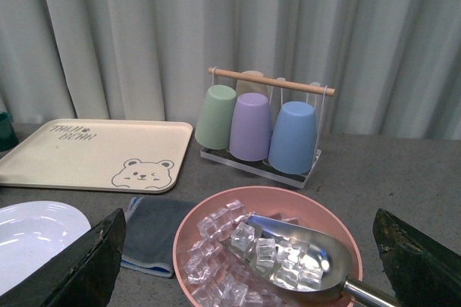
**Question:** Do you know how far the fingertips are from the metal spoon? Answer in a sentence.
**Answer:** It measures 25.6 centimeters.

